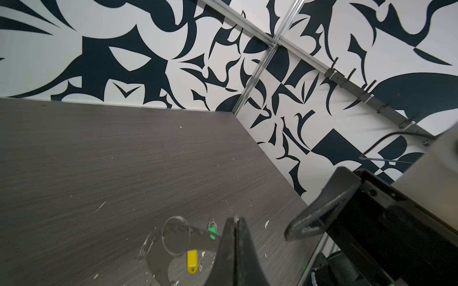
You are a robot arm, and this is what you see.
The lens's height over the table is 40 cm.
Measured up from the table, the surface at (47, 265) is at 0 cm.
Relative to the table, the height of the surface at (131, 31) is 23 cm.
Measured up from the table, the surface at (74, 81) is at 5 cm.
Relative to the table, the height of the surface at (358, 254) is 31 cm.
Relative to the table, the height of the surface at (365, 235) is 33 cm.
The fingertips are 32 cm off the table.
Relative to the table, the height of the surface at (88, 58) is 12 cm.
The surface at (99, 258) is 0 cm above the table.
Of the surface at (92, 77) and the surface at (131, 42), the surface at (92, 77) is lower.
